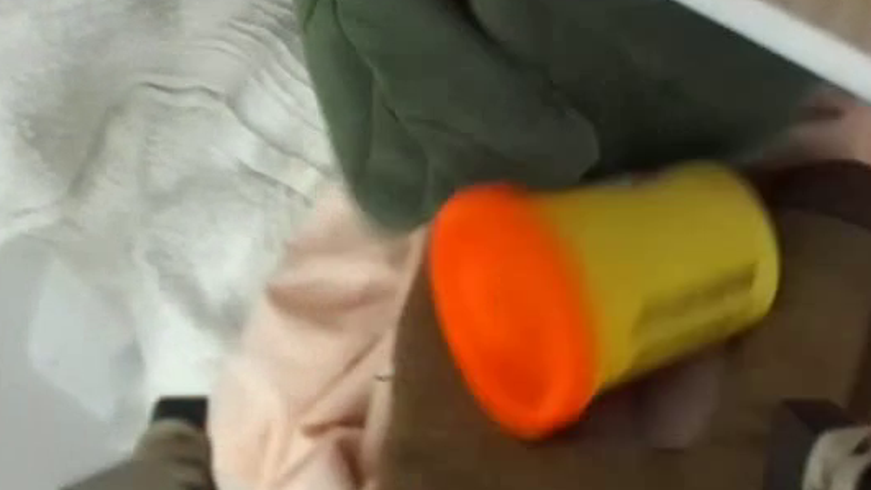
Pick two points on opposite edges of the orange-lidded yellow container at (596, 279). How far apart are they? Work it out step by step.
True span ~ 6.7 cm
Edge pixels: (448, 341), (752, 189)
Span in the image = sqrt((752 - 448)**2 + (341 - 189)**2) = 340 px
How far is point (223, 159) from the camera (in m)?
0.350
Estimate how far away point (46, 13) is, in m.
0.331
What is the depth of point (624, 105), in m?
0.247
